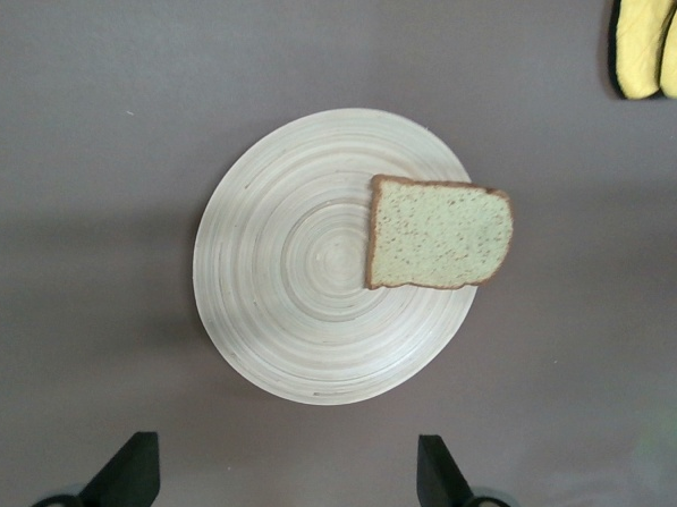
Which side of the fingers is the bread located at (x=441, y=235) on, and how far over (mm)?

right by 132 millimeters

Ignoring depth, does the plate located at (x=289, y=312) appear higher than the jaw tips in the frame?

yes

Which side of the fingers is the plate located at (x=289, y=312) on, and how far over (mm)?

left by 19 millimeters

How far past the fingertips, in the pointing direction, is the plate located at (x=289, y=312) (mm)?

286 millimeters

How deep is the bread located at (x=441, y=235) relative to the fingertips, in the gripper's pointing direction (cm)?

27.8 centimeters

